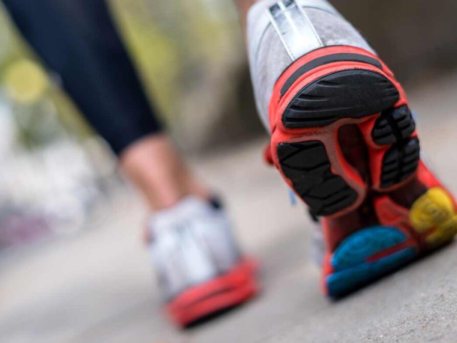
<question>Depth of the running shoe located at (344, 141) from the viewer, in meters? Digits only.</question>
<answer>0.607</answer>
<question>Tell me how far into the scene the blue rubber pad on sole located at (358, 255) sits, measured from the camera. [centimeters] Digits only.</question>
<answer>64.3</answer>
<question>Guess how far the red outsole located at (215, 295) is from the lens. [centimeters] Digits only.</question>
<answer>82.6</answer>
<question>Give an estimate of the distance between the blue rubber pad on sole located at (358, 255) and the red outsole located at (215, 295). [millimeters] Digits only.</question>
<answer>214</answer>
